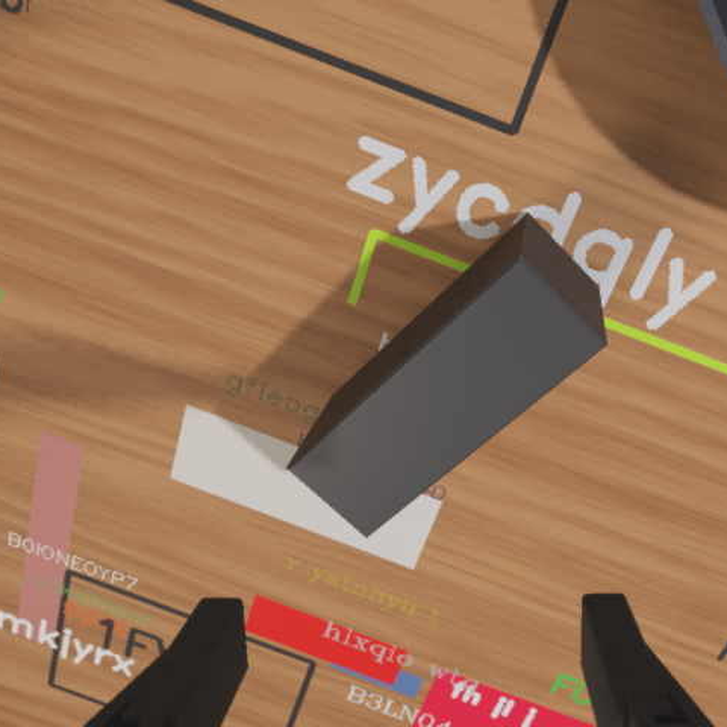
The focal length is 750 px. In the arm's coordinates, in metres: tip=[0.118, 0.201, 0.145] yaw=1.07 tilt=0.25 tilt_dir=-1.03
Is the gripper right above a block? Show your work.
Block: pixel (453, 377)
Spot straight below the gripper: (469, 405)
Offset right in the image ≈ -0.005 m
Offset up in the image ≈ 0.009 m
Image right, in the arm's axes = (cos(yaw), sin(yaw)) = (cos(1.07), sin(1.07)) = (0.480, 0.877)
Image up, in the arm's axes = (-sin(yaw), cos(yaw)) = (-0.877, 0.480)
Move = offset right × image right + offset up × image up = -0.005 × (0.480, 0.877) + 0.009 × (-0.877, 0.480) = (-0.010, 0.000) m
New position = tip + move = (0.118, 0.201) + (-0.010, 0.000) = (0.108, 0.201) m
Distance to move = √((-0.010)² + 0.000²) = 0.010 m
Lined up (within 0.02 m)? 0.010 < 0.02, so yes
